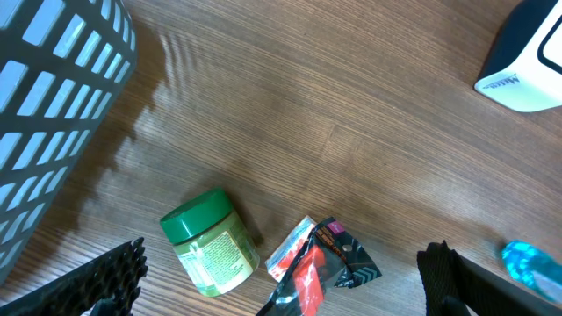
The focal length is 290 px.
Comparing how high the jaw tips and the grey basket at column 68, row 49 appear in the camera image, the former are lower.
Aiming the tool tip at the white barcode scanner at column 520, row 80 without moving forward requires 25.5 cm right and 1.5 cm up.
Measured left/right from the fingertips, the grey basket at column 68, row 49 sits 11.6 cm left.
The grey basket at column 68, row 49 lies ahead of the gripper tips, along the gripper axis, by 9.5 cm.
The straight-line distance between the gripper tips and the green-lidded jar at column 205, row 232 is 16.5 cm.
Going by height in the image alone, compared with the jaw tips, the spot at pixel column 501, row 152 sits higher.
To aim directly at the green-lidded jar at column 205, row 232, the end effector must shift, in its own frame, down.
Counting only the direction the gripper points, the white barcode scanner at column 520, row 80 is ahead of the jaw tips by 23.6 cm.
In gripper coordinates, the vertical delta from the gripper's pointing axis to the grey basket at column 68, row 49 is 5.8 cm up.
